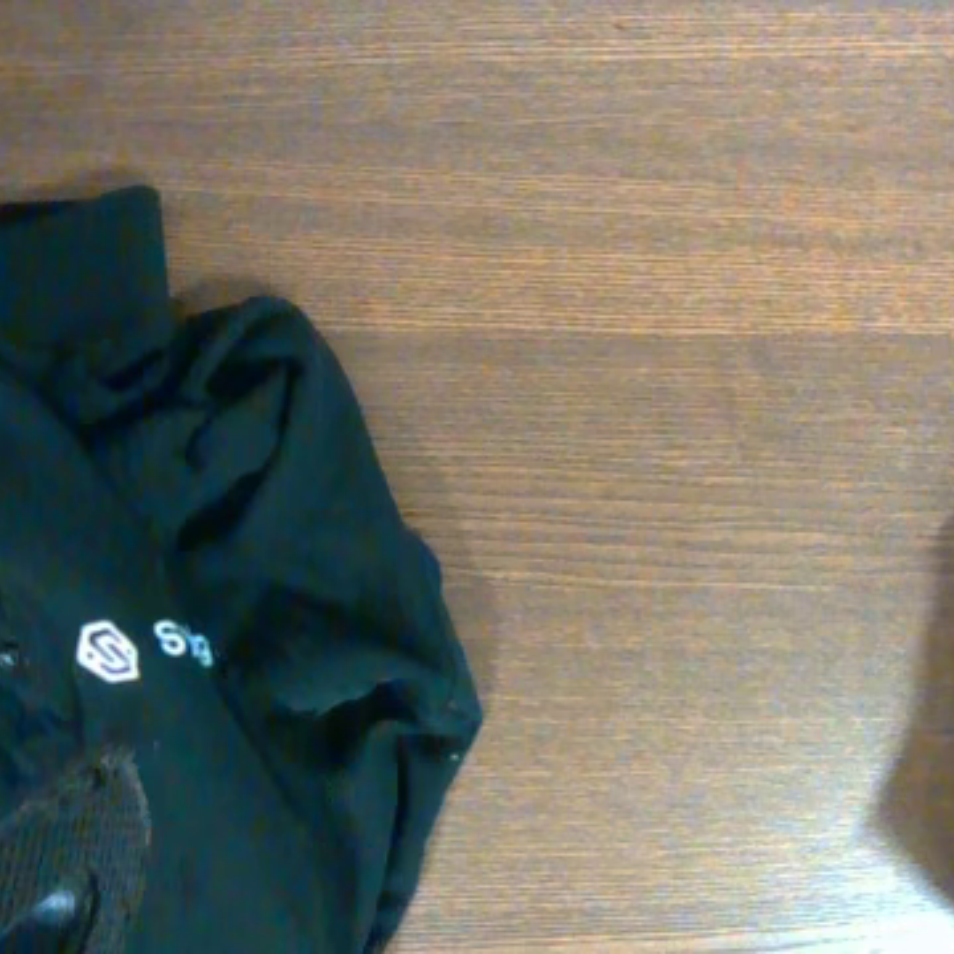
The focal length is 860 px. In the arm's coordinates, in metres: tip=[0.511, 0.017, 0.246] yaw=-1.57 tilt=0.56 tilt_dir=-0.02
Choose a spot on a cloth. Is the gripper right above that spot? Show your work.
Cloth: pixel (181, 597)
Where the gripper would land: (558, 624)
Offset right in the picture ≈ -0.131 m
Offset up in the picture ≈ 0.011 m
Picture right, in the arm's axes = (cos(yaw), sin(yaw)) = (cos(-1.57), sin(-1.57)) = (0.001, -1.000)
Picture up, in the arm's axes = (-sin(yaw), cos(yaw)) = (1.000, 0.001)
Move = offset right × picture right + offset up × picture up = -0.131 × (0.001, -1.000) + 0.011 × (1.000, 0.001) = (0.011, 0.131) m
Target = tip + move = (0.511, 0.017) + (0.011, 0.131) = (0.522, 0.148) m
Distance to move = √(0.011² + 0.131²) = 0.131 m
Lined up (within 0.02 m)? 0.131 ≥ 0.02, so no
